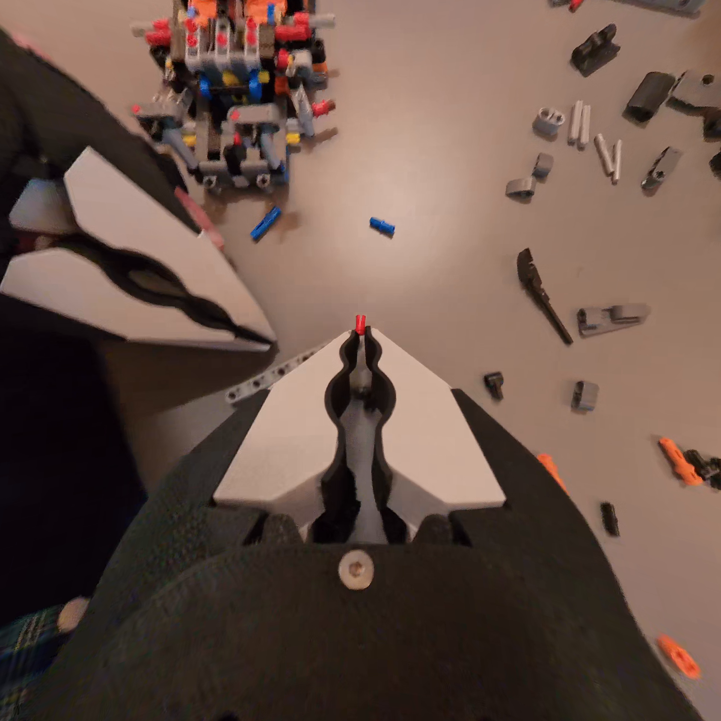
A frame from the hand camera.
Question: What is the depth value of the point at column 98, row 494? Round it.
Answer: approx. 0.17 meters

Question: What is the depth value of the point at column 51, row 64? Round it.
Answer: approx. 0.10 meters

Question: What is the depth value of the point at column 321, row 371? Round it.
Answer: approx. 0.10 meters

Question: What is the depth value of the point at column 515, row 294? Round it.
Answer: approx. 0.18 meters

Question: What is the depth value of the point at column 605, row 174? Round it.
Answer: approx. 0.18 meters

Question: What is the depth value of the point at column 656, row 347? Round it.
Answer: approx. 0.17 meters

